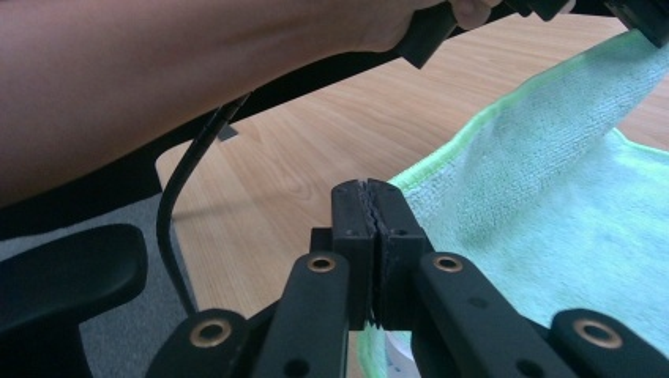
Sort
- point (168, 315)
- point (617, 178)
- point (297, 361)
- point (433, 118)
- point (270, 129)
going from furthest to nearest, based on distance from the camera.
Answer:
point (168, 315), point (270, 129), point (433, 118), point (617, 178), point (297, 361)

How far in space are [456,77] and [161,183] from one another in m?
0.336

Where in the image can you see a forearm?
(160,81)

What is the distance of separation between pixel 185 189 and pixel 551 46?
1.488 feet

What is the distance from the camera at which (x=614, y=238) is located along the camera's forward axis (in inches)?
7.53

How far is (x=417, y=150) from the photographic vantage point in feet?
0.959

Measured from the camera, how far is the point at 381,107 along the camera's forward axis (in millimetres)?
368

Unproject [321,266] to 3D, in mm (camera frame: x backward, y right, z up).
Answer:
(-70, -3, -16)

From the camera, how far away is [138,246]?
279 mm

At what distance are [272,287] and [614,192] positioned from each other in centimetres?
22.3

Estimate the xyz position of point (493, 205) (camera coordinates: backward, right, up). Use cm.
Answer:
(-19.3, 9.0, -1.0)

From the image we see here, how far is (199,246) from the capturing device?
24.6 cm

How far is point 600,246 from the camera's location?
190mm

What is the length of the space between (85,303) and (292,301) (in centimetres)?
24.9

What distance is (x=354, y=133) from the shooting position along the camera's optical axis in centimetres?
33.6

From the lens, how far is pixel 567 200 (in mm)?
215

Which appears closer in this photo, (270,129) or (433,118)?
(433,118)
